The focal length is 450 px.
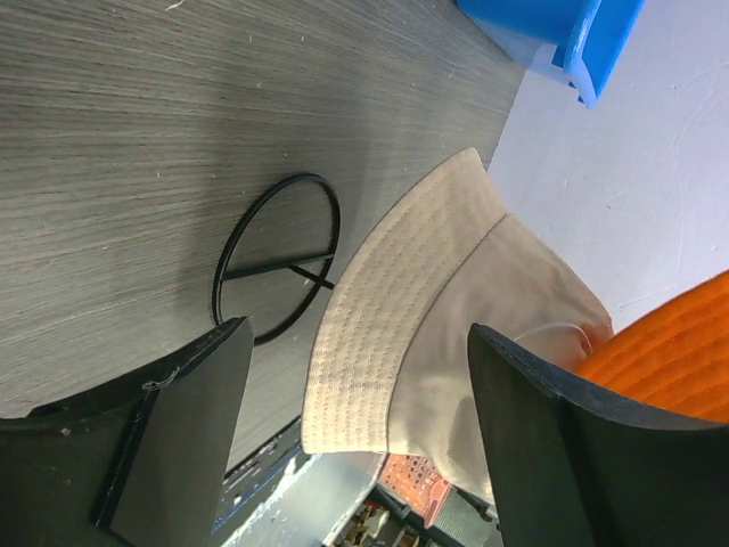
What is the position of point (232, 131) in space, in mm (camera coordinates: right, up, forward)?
(-73, 80, 247)

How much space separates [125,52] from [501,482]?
206 millimetres

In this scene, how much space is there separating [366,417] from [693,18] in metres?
0.786

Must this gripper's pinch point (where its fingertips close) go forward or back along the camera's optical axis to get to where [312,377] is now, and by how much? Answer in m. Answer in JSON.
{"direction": "forward", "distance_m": 0.087}

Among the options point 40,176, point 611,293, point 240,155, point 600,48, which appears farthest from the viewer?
point 611,293

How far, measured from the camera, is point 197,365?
10.1 centimetres

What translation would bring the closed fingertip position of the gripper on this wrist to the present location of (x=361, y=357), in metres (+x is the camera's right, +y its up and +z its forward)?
(0.001, -0.027, 0.089)

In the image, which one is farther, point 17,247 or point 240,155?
point 240,155

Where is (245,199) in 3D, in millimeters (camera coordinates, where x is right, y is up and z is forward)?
(-75, 47, 280)

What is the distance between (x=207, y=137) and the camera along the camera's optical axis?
23.4 cm

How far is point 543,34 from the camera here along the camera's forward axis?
354mm

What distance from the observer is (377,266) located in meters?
0.235

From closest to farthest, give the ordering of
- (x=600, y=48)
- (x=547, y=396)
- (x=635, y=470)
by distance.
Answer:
(x=635, y=470) → (x=547, y=396) → (x=600, y=48)

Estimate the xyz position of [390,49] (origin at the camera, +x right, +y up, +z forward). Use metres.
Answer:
(0.020, 0.178, 0.349)

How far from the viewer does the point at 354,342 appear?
0.236 metres

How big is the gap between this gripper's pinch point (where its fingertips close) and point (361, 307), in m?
0.085

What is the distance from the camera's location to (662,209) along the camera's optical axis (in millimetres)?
730

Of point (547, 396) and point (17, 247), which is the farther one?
point (17, 247)

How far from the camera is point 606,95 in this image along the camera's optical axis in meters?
0.724

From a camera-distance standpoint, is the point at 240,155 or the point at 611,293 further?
the point at 611,293

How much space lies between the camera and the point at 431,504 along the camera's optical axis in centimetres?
110.3

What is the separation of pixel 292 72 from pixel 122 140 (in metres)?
0.114

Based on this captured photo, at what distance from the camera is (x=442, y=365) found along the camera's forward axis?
0.767 feet

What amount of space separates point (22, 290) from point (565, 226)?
2.644 feet

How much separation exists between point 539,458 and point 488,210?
18.6 centimetres

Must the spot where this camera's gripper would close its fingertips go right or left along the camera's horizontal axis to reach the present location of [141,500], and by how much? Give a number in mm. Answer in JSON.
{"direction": "left", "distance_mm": 36}
